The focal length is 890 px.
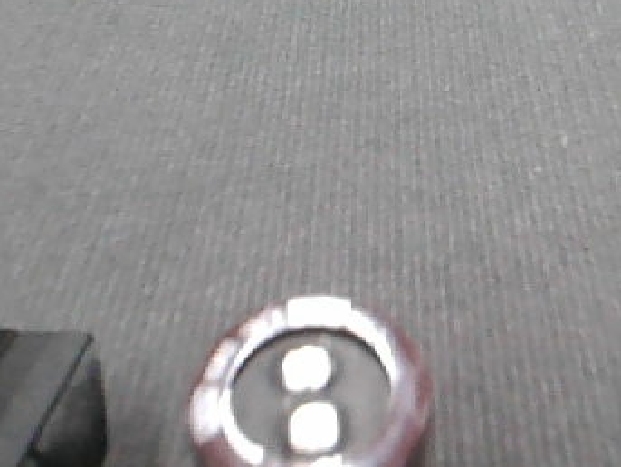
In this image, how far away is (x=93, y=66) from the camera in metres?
0.226

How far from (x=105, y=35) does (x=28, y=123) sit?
0.037 metres

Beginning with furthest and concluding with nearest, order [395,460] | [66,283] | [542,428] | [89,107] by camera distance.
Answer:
[89,107]
[66,283]
[542,428]
[395,460]

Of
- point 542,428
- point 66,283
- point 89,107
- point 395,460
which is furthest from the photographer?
point 89,107

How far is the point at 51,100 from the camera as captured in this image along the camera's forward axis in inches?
8.53

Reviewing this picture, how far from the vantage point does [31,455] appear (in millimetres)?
92

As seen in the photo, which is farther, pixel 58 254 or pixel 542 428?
pixel 58 254

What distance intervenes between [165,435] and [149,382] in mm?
11

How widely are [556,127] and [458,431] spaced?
0.080 meters

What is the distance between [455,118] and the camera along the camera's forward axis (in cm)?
20.5

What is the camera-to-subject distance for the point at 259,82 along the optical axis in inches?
8.56

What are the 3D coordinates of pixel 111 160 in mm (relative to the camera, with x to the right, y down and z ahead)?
(-44, -16, 203)

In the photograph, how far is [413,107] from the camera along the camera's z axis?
0.684ft

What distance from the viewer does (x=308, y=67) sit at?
221mm

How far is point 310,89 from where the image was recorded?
0.705 feet

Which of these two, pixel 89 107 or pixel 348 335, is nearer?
pixel 348 335

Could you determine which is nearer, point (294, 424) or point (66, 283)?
point (294, 424)

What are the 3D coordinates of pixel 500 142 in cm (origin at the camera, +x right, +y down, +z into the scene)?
(4.3, -2.0, 19.8)

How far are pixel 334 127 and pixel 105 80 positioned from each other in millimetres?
59

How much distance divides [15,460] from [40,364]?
0.049 ft

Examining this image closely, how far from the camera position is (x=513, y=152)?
0.196 m

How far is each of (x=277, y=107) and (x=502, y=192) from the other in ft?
0.188

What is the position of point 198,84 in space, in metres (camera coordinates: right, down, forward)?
(-0.027, -0.036, 0.218)
